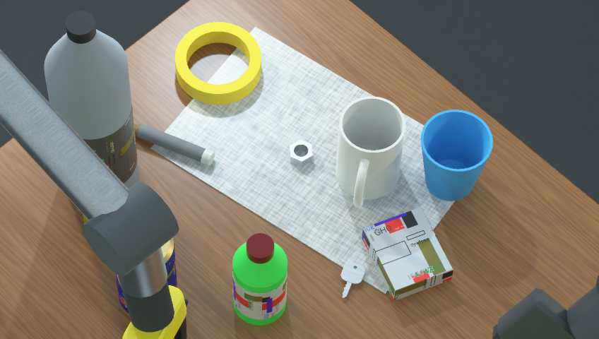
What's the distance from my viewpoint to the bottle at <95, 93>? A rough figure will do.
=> 2.0 m.
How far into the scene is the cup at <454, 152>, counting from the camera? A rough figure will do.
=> 2.2 m.
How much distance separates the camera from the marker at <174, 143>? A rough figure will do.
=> 2.2 m.
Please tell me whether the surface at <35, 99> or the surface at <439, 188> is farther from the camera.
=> The surface at <439, 188>.
